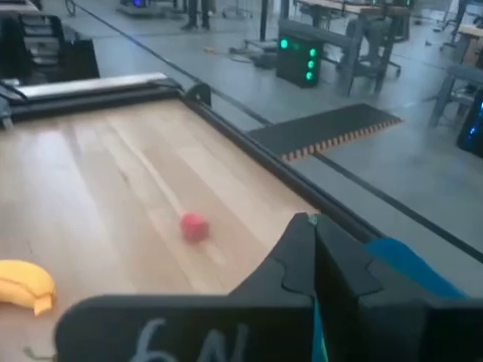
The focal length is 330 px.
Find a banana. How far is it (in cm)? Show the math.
Pixel: (13, 282)
Edges: (5, 301), (9, 260)
Span in pixels = sqrt((9 - 5)^2 + (301 - 260)^2) = 41 px
Actual span ≈ 3.5 cm
Depth = focal length * actual span / span in pixels = 330 * 3.5 / 41 = 28.2 cm
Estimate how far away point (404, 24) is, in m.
3.358
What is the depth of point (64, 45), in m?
0.337
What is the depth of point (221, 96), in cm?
311.4
